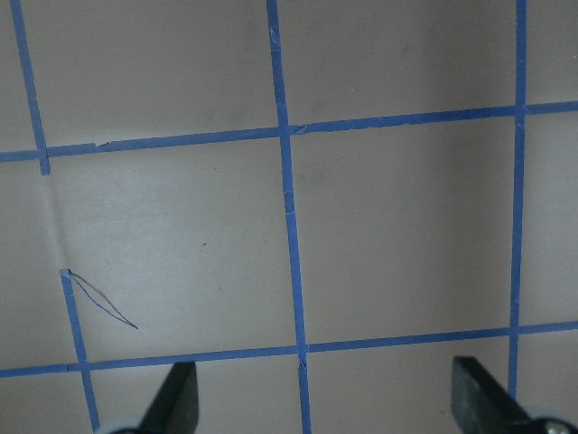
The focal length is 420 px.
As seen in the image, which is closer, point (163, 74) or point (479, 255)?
point (163, 74)

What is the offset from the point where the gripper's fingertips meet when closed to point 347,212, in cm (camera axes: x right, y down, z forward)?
(4.8, -6.3, 28.2)

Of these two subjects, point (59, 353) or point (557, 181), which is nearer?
point (557, 181)

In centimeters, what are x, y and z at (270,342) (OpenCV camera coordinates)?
(-2.3, 14.0, 47.1)

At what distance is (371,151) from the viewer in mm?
429

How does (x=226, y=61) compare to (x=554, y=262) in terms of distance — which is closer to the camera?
(x=226, y=61)

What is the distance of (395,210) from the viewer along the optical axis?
0.44m

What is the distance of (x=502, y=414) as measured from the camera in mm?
110

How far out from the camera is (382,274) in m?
0.46

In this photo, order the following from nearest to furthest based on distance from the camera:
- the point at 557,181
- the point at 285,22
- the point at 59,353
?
the point at 285,22 < the point at 557,181 < the point at 59,353

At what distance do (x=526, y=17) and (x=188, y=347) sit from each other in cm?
48.7

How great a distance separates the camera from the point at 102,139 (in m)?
0.42

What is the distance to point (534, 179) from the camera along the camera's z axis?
1.433 ft

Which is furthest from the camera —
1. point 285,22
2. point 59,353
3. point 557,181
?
point 59,353

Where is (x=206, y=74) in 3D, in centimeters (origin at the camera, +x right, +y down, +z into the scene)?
(-8.3, -14.0, 41.3)

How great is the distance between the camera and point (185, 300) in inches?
18.12

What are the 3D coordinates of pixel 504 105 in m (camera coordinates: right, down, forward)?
(0.214, -0.112, 0.421)

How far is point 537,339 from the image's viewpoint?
47.3 centimetres

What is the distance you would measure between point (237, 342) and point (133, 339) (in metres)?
0.12

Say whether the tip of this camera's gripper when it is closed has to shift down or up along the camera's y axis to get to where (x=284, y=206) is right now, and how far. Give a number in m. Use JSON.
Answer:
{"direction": "up", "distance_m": 0.069}

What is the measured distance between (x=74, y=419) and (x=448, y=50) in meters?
0.57

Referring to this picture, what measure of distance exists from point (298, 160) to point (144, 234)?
0.18 metres

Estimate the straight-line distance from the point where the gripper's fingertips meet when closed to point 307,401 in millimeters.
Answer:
362

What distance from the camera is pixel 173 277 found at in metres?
0.45

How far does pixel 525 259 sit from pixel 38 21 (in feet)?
1.81

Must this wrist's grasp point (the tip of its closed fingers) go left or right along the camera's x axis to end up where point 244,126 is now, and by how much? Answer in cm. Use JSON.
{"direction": "left", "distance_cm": 5.9}

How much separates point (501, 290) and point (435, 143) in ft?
0.59
